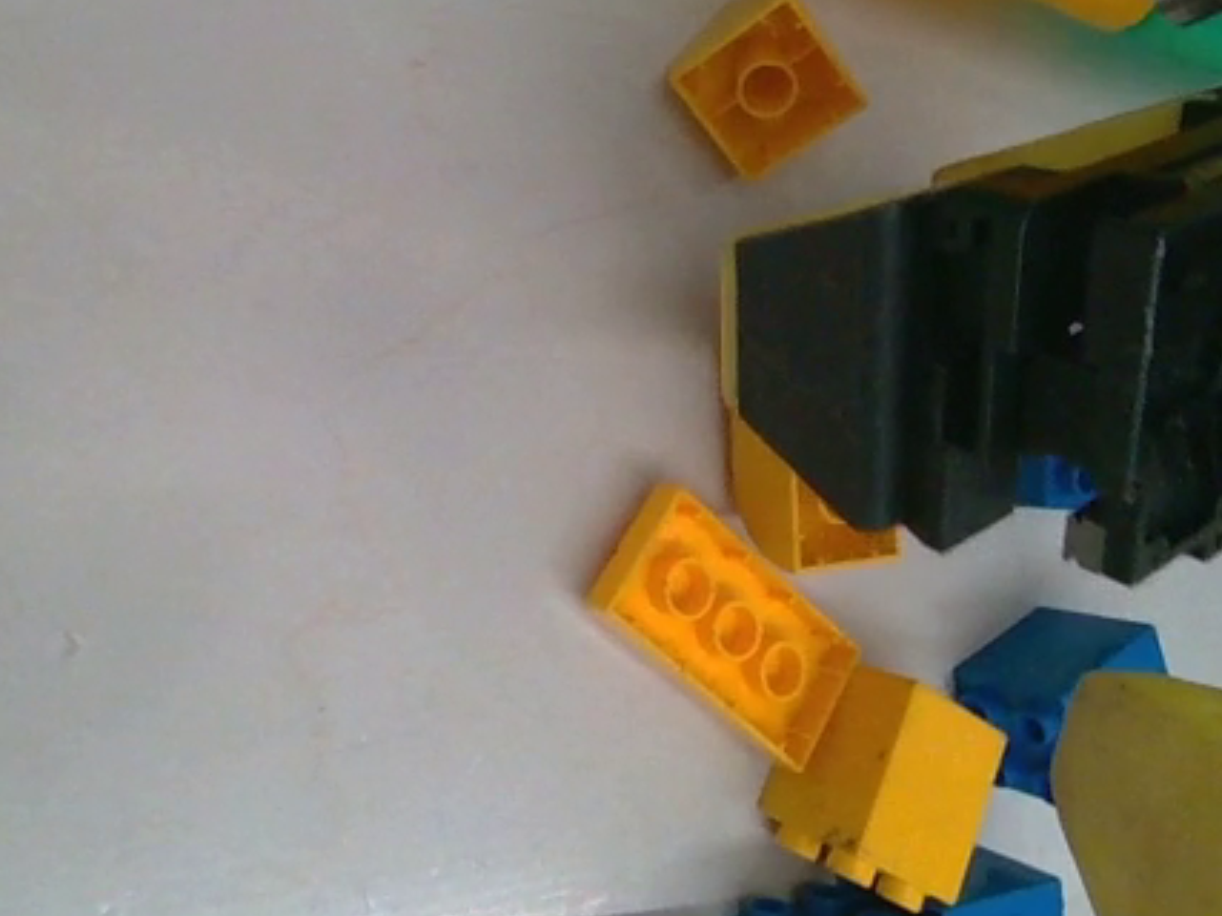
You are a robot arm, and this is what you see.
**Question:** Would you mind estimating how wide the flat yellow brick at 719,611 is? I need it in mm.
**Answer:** I'd put it at 32 millimetres.

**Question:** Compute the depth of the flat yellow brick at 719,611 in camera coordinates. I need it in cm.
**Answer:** About 24.2 centimetres from the camera.

